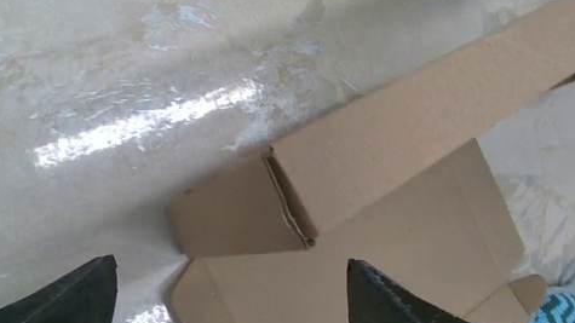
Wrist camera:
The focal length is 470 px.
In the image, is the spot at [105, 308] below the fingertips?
Yes.
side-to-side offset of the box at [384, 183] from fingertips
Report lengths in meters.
The off-center distance of the box at [384, 183] from the gripper centerline is 0.047m to the right.
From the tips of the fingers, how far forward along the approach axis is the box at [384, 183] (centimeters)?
Looking down the gripper's axis, the fingertips are behind the box at [384, 183] by 1.6cm.
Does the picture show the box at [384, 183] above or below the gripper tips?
The box at [384, 183] appears above the gripper tips in the picture.
